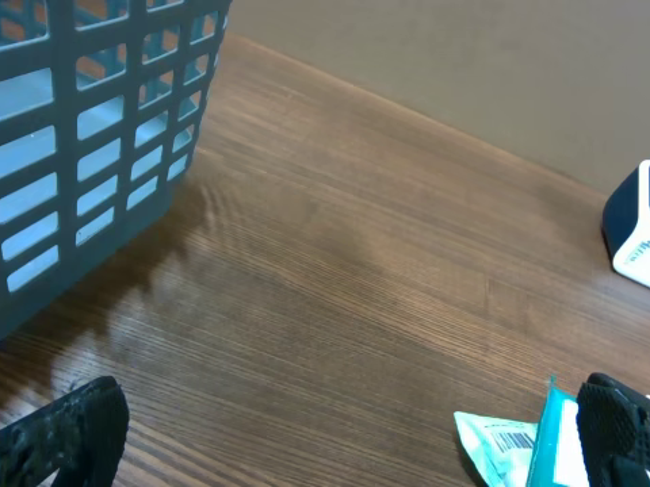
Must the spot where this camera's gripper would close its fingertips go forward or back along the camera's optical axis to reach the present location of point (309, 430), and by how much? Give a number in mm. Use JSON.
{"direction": "forward", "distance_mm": 147}

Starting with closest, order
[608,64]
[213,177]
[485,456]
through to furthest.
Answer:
[485,456], [213,177], [608,64]

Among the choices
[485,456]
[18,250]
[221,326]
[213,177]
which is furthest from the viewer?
[213,177]

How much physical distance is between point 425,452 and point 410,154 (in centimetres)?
33.7

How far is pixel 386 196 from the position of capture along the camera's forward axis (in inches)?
16.75

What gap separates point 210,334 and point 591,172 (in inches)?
21.51

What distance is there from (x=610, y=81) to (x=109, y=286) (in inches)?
22.27

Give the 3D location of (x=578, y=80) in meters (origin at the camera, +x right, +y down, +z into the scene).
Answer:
(0.307, -0.197, 0.508)

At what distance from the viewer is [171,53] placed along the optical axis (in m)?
0.210

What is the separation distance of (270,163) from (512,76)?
13.16 inches

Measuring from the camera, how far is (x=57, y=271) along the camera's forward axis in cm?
23.2

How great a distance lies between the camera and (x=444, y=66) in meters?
0.547

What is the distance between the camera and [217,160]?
392 mm

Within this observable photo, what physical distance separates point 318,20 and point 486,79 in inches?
8.88

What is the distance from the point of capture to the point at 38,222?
20.9cm

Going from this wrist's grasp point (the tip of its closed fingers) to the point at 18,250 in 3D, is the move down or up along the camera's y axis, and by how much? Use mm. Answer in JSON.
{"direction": "up", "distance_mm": 31}

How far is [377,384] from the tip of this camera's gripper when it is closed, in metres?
0.189

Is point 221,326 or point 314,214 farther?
point 314,214

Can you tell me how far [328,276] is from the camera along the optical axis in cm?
32.9

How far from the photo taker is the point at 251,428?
0.236 meters

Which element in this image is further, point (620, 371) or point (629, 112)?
point (629, 112)

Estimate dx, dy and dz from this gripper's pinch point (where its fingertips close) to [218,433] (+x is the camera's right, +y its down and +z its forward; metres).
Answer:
(-0.060, 0.064, 0.134)

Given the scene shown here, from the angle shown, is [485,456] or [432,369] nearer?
[485,456]

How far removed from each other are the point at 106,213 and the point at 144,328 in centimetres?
6.9

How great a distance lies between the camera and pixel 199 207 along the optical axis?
0.344 m

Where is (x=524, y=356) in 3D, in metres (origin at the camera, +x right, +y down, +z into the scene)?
(0.153, 0.087, 0.325)

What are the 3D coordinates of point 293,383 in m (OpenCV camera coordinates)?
(-0.018, 0.083, 0.260)
